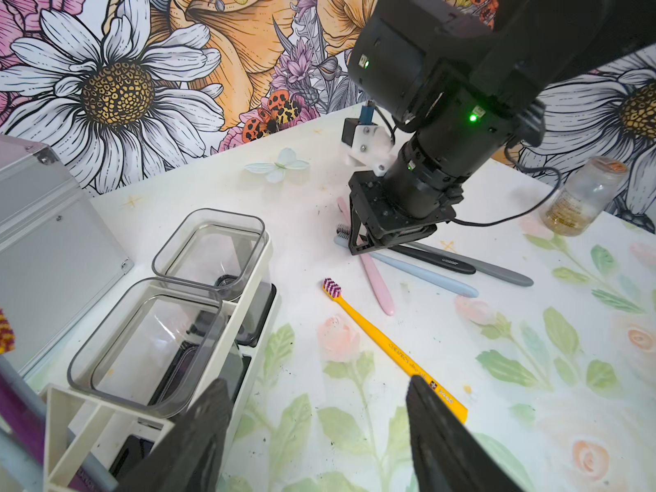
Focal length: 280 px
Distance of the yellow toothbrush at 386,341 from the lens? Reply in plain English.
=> From where the picture was taken, the yellow toothbrush at 386,341 is about 290 mm away.
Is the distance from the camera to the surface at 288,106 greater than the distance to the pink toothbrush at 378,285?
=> yes
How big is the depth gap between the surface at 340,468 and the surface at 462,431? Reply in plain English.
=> Relative to the surface at 462,431, the surface at 340,468 is further back by 153 mm.
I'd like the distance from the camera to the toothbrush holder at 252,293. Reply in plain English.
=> The range from the camera to the toothbrush holder at 252,293 is 228 mm.
